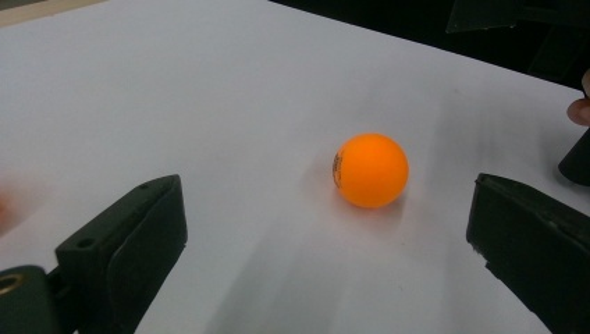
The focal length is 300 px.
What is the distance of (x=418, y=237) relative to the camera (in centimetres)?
16.2

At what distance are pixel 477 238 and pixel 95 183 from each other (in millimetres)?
179

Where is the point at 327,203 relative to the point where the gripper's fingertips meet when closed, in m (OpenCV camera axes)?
(0.008, 0.015, 0.058)

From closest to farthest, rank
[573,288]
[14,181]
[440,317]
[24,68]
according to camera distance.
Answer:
[573,288], [440,317], [14,181], [24,68]

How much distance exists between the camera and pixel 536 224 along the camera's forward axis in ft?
0.20

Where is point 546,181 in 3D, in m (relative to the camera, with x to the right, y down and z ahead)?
(0.174, 0.010, 0.206)

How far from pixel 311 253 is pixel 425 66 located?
0.824 ft

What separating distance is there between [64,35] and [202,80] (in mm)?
148

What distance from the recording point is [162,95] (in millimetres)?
226

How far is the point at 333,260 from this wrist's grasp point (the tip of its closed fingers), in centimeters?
5.3

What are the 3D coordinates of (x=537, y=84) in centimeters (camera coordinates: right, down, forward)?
(25.5, -8.6, 31.2)

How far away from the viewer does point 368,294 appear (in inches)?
5.39

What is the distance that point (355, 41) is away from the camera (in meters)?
0.33

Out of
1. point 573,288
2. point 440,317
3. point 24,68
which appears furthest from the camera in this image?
point 24,68

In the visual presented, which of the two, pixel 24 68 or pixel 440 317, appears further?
pixel 24 68

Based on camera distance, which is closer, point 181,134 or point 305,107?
point 181,134

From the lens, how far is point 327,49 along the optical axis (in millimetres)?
311

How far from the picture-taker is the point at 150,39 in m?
0.29

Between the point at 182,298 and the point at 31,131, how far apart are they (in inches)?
6.00

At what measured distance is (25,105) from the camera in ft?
0.67

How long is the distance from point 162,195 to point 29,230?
11.8 cm

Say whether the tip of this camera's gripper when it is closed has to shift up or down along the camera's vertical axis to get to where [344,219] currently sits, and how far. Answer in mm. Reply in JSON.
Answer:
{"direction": "down", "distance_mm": 22}

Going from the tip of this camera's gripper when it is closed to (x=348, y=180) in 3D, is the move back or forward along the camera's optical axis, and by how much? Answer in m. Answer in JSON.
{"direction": "forward", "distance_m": 0.039}

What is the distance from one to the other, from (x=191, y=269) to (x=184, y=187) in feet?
0.16

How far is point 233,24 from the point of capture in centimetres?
33.0

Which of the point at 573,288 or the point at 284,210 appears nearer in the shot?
the point at 573,288

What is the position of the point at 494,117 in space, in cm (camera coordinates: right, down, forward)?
(17.2, -4.2, 25.6)
